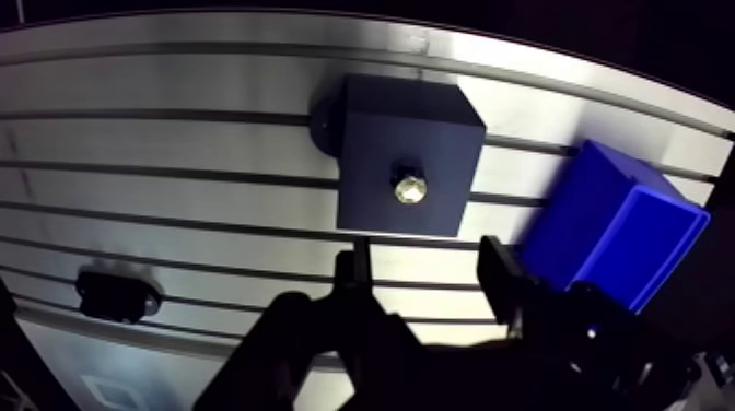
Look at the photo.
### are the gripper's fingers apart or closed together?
apart

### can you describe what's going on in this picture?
a dark gripper reaches in from the bottom over a pale, slatted surface with dark grooves. a dark boxy block with a small shiny metal piece on it sits near the middle, with a blue bin to the right and a small black object at the lower left. the area around the surface is mostly dark.

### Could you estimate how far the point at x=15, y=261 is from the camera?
0.372 m

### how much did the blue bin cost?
can't tell from the photo

